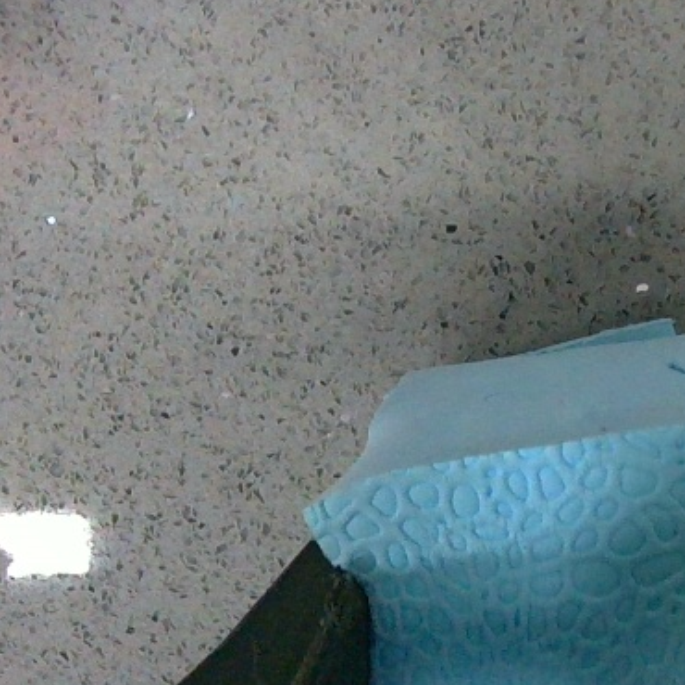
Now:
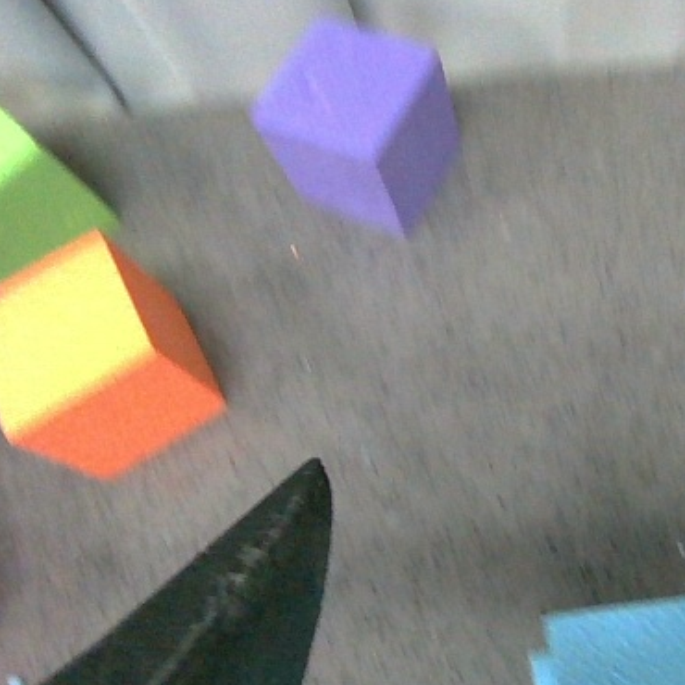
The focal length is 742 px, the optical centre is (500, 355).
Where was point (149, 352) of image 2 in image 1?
out of view
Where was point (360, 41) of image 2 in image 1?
out of view
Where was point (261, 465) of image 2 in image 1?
[47, 153]
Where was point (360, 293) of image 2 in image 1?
out of view
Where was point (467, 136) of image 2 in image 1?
out of view
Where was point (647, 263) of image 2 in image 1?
out of view
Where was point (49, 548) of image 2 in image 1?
out of view
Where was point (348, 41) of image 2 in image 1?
out of view
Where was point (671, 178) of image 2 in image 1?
out of view
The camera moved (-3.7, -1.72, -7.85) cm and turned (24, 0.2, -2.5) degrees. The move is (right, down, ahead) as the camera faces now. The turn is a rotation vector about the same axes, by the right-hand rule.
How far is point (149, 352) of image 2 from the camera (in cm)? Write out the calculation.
Match in image 1: out of view, so can't triangulate
Estimated depth ≈ 25.8 cm
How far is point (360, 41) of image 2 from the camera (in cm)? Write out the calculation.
Match in image 1: out of view, so can't triangulate
Estimated depth ≈ 30.5 cm
